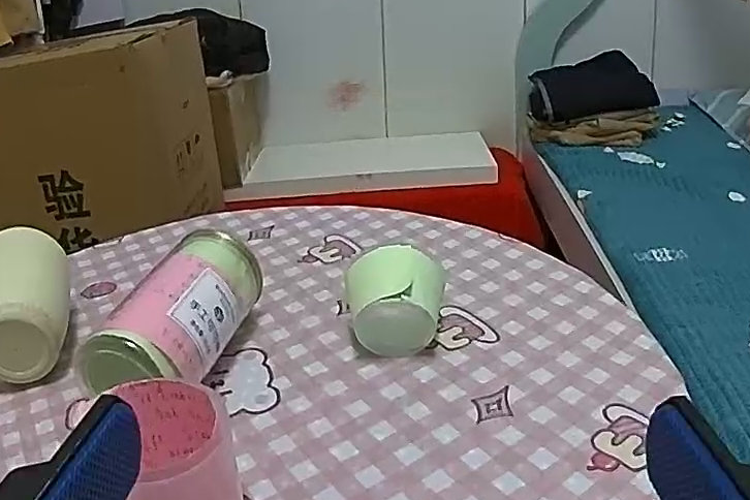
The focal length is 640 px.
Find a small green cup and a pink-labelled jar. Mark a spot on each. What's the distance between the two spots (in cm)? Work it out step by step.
Small green cup: at (395, 299), depth ≈ 36.6 cm
Pink-labelled jar: at (170, 311), depth ≈ 34.0 cm
Difference across the image ≈ 12.5 cm
Depth difference = 36.6 − 34.0 = 2.6 cm
Total distance = √(difference across the image² + depth difference²) = √(12.5² + 2.6²) = 12.8 cm
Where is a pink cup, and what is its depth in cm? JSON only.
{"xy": [183, 477], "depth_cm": 22.8}
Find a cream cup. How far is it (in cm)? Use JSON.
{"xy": [21, 305], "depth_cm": 35.6}
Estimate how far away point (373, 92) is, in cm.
177.4
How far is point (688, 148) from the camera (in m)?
1.488
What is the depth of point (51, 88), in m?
1.027
